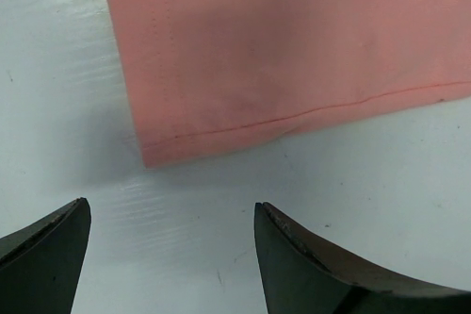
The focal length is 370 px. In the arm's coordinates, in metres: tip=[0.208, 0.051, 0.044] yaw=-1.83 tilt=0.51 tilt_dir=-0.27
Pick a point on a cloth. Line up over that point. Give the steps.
Cloth: pixel (256, 39)
Where the gripper would land: (173, 168)
Error right in the image ≈ 0.037 m
Error up in the image ≈ 0.064 m
Image right, in the arm's axes = (cos(yaw), sin(yaw)) = (cos(-1.83), sin(-1.83)) = (-0.256, -0.967)
Image up, in the arm's axes = (-sin(yaw), cos(yaw)) = (0.967, -0.256)
Move = error right * image right + error up * image up = 0.037 * (-0.256, -0.967) + 0.064 * (0.967, -0.256) = (0.052, -0.052) m
New position = tip + move = (0.208, 0.051) + (0.052, -0.052) = (0.260, -0.001) m
Distance to move = sqrt(0.052^2 + (-0.052)^2) = 0.074 m
Lined up to begin with (within 0.02 m)? 0.074 >= 0.02, so no
